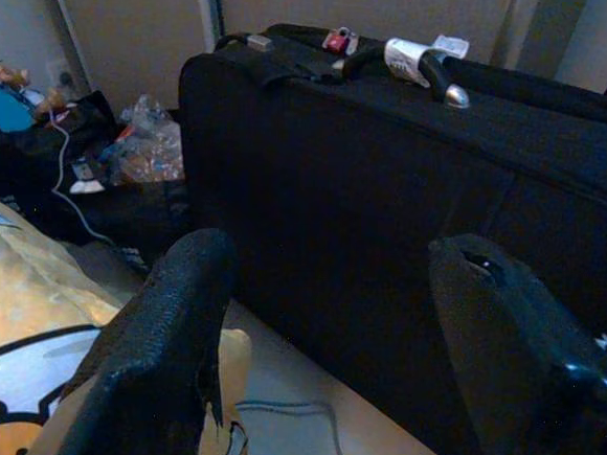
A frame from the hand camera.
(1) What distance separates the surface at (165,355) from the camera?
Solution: I'd say 6.1 centimetres.
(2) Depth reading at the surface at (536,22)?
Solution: Depth: 58.5 centimetres.
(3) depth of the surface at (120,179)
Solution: Around 92.7 centimetres.
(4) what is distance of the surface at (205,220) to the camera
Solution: Maybe 86.1 centimetres.
